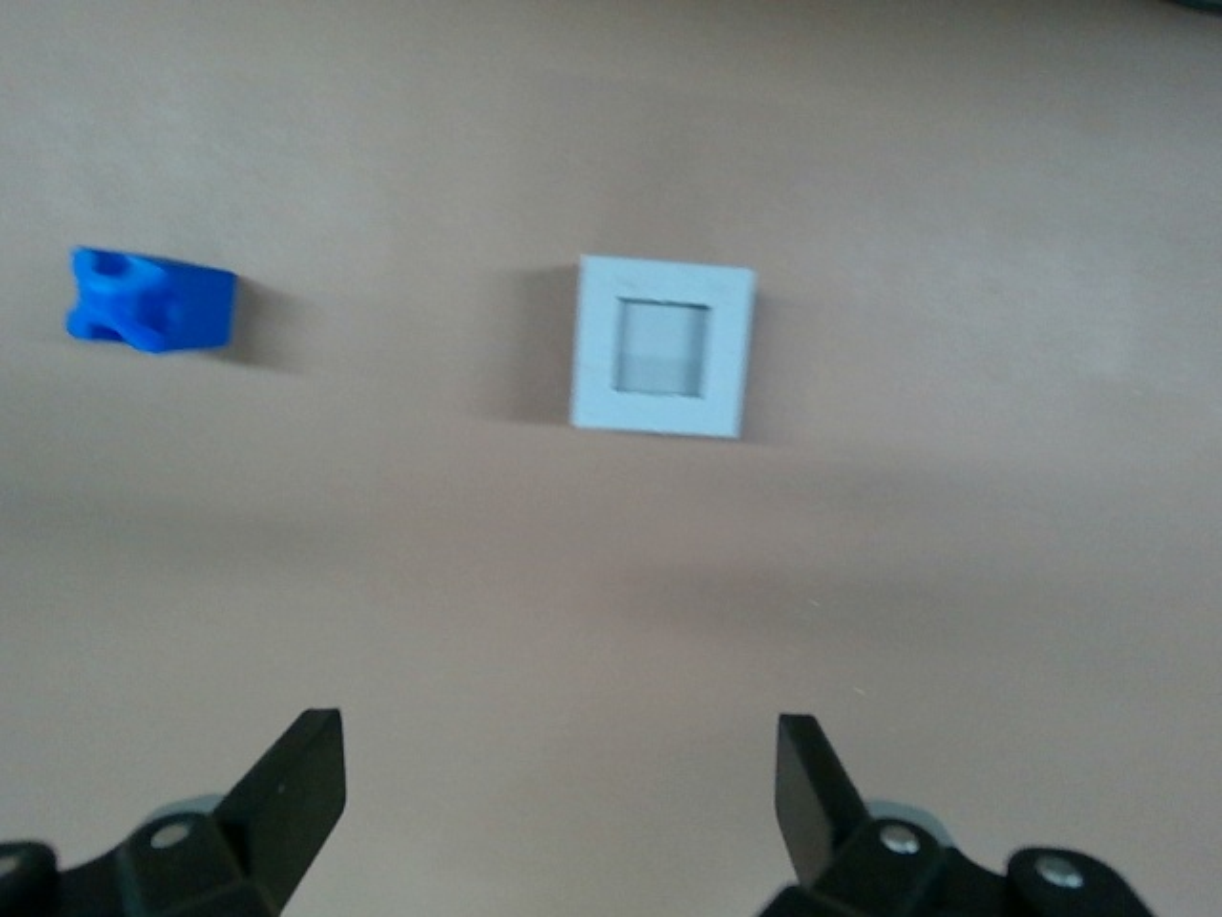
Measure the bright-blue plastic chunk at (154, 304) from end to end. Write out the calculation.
Real size ≈ 8.1 cm
Opposite edges: (79, 294), (232, 316)
Size in pixels = √((232 − 79)² + (316 − 294)²) = 155 px
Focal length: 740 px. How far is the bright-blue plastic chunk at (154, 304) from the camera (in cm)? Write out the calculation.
Distance = focal length × real size / size in pixels = 740 × 8.1 / 155 = 38.7 cm
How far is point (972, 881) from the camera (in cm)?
9.5
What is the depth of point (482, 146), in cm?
43.4
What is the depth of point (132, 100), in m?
0.414
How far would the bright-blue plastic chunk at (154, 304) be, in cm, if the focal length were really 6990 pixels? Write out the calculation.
Distance = focal length × real size / size in pixels = 6990 × 8.1 / 155 = 365.3 cm
